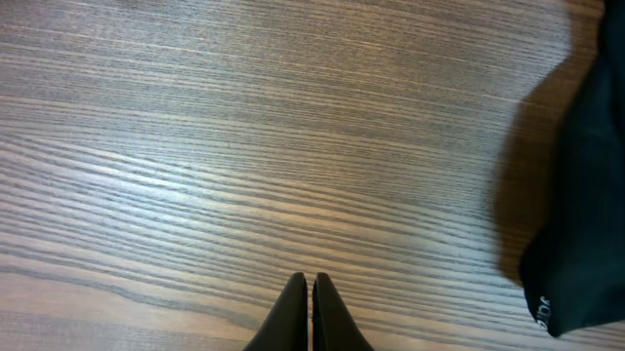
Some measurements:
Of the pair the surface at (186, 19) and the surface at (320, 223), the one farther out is the surface at (320, 223).
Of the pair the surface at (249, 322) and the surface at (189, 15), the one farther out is the surface at (249, 322).
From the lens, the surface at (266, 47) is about sixteen centimetres away.
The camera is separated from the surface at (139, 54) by sixteen centimetres.
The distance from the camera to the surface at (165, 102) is seventeen centimetres.
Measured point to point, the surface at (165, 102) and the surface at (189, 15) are five centimetres apart.
